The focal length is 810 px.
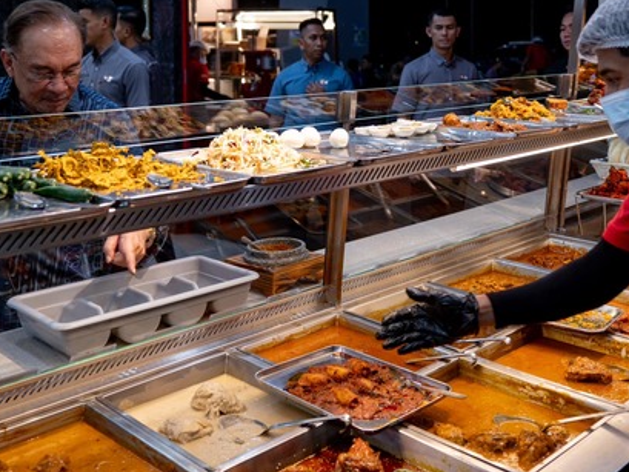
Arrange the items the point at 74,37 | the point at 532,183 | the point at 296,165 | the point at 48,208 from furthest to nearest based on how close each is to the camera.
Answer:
the point at 532,183 > the point at 74,37 > the point at 296,165 > the point at 48,208

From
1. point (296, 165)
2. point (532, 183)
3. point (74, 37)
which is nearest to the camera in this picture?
point (296, 165)

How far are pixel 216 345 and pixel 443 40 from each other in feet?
15.8

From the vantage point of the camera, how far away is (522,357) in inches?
122

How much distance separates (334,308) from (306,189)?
94 cm

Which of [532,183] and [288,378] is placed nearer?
[288,378]

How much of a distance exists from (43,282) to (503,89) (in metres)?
2.44

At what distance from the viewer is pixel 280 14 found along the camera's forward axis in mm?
12819

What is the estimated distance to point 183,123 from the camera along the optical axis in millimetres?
2675

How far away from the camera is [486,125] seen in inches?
129

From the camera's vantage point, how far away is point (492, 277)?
3840mm

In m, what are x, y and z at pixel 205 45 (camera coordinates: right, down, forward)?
(-1.53, -2.68, 11.44)

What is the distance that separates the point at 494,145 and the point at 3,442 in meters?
1.93

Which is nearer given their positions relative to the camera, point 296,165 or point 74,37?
point 296,165

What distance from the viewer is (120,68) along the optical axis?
18.7 feet

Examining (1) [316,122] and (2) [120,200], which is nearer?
(2) [120,200]

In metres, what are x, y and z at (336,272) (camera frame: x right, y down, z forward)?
(0.08, 0.14, 3.16)

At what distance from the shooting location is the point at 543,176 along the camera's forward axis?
4984 mm

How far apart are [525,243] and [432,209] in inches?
28.6

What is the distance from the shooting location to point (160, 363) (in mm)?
2604

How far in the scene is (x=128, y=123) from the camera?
2517 millimetres

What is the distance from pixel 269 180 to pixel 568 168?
9.04ft

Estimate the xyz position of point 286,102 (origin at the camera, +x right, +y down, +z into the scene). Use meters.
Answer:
(-0.10, -0.50, 3.03)
